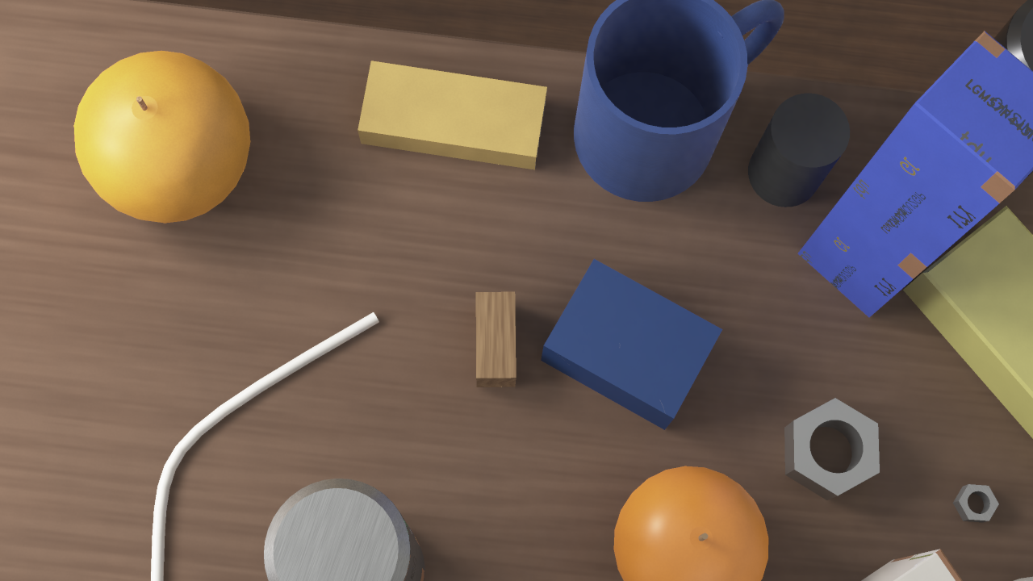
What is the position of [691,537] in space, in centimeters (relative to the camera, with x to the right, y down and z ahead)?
(7.2, 10.2, 58.1)

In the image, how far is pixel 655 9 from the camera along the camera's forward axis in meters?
0.627

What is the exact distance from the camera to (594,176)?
678 mm

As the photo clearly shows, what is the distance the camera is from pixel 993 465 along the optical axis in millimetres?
653

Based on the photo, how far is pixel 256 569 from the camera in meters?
0.635

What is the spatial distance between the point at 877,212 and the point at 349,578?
0.260 m

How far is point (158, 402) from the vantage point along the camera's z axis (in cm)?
65.3

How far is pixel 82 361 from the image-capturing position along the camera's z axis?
657 millimetres

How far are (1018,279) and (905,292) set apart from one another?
5.4 centimetres

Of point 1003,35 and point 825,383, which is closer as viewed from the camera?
point 1003,35

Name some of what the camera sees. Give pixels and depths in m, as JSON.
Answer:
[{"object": "box", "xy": [930, 177], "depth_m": 0.522}, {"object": "cylinder", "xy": [798, 149], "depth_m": 0.629}]

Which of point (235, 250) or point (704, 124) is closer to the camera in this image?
point (704, 124)

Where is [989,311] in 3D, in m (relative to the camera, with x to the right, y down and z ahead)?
(0.214, 0.009, 0.636)

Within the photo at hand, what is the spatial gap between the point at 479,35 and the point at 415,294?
1.072 m

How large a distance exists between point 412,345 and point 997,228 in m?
0.276

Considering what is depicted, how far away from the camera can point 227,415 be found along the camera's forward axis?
0.649m

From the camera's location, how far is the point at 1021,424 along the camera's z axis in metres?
0.656

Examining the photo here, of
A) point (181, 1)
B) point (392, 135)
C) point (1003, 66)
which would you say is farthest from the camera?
point (181, 1)
